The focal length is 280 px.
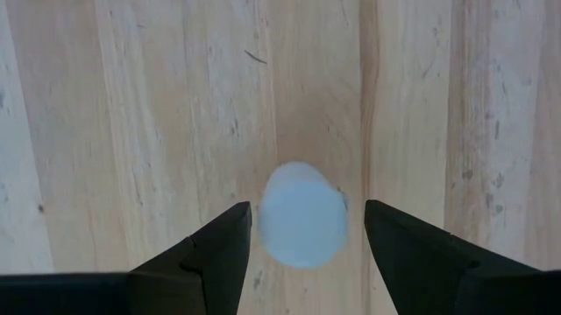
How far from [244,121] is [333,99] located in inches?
1.95

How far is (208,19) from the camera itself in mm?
148

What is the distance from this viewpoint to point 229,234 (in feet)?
0.251

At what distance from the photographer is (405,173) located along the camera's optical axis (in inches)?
6.23

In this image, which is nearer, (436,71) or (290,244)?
(290,244)

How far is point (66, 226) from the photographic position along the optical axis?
167 millimetres

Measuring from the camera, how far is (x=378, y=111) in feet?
0.503

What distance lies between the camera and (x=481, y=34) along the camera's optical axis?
14.6 centimetres

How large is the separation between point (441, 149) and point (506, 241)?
68 mm

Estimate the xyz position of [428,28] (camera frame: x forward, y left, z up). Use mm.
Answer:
(146, -76, 69)

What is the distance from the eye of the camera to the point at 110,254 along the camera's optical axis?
16.9cm

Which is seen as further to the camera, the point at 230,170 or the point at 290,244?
the point at 230,170

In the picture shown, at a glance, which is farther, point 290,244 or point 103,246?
point 103,246

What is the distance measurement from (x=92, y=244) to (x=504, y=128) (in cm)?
24.6

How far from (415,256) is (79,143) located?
0.176 meters

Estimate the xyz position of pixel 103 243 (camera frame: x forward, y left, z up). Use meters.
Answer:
(0.168, 0.107, -0.050)

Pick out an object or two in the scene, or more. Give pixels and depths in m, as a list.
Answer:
- light wooden table [131, 104]: 0.156 m
- short scratch [254, 57]: 0.150 m
- small white bottle [303, 214]: 0.097 m

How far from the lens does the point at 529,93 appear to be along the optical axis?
0.150m
